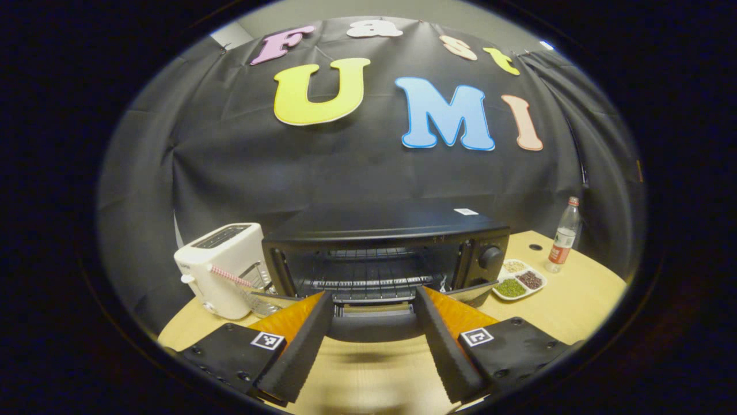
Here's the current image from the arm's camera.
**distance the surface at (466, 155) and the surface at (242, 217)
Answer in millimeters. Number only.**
808

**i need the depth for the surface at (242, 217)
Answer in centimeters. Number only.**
53.3

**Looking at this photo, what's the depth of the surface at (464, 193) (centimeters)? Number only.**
55.4

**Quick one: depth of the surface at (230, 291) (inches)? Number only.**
9.4

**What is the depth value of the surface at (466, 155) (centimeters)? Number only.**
53.4

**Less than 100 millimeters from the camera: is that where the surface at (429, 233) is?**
No.

